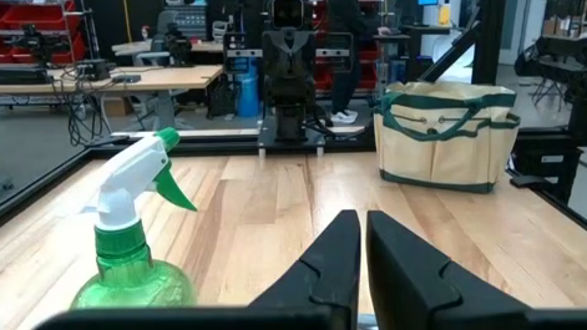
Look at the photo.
the point at 46,279 camera depth = 42.0cm.
depth at the point at 383,14 = 415.1cm.
depth of the point at 403,65 = 412.7cm.
the point at 409,311 distance from the point at 156,71 = 255.9cm.
range the point at 403,65 to the point at 227,166 = 379.1cm.
the point at 227,166/the point at 409,311 farther from lens = The point at 227,166.
